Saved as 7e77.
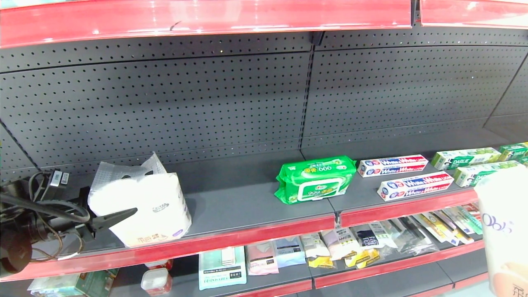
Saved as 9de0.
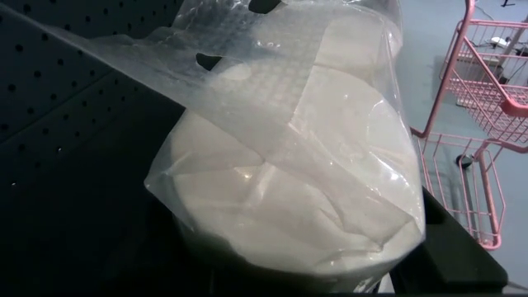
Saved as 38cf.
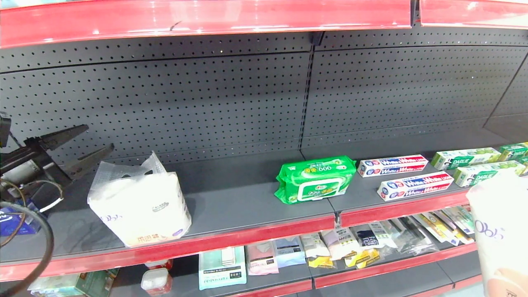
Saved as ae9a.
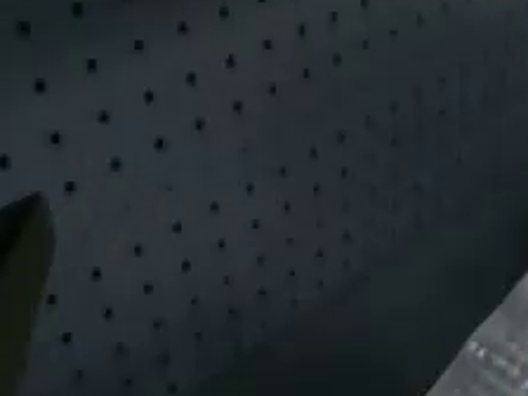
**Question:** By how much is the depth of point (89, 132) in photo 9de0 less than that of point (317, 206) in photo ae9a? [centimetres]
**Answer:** 12.3

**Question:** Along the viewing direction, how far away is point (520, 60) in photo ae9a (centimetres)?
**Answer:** 55.7

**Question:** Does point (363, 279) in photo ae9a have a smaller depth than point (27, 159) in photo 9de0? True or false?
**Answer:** False.

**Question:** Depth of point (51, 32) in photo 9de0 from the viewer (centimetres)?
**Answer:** 26.5

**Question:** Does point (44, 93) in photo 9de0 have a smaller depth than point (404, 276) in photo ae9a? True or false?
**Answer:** True.

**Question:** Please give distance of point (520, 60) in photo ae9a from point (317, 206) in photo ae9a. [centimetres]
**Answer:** 20.6

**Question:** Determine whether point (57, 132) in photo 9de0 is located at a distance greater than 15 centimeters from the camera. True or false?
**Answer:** True.

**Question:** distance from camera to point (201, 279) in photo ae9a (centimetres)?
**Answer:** 42.1

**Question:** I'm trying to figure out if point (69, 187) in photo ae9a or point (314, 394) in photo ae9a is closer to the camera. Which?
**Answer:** point (69, 187) in photo ae9a

